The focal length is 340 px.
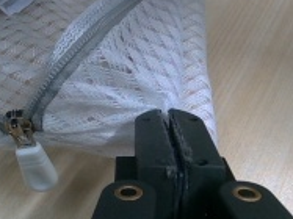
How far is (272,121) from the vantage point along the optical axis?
15.7cm

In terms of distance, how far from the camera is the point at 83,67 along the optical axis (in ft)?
0.360

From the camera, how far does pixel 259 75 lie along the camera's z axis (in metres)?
0.168

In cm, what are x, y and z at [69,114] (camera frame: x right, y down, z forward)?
(-2.3, 0.2, 9.9)

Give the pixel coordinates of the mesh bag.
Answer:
(133, 63)

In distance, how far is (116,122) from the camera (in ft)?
0.337

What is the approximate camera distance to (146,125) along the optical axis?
93 millimetres

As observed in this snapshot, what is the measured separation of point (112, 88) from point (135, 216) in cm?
5.4

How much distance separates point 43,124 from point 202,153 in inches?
1.80

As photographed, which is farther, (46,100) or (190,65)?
(190,65)

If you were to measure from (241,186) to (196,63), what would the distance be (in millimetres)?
90

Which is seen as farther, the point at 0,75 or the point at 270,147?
the point at 270,147

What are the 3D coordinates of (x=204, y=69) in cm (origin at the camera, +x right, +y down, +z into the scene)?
(2.6, -1.8, 15.7)

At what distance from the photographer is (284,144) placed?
0.153 m

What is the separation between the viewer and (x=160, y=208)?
0.075 metres

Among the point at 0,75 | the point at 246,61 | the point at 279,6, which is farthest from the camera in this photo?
the point at 279,6

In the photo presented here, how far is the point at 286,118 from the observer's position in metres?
0.159

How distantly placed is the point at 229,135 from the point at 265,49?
0.055 metres
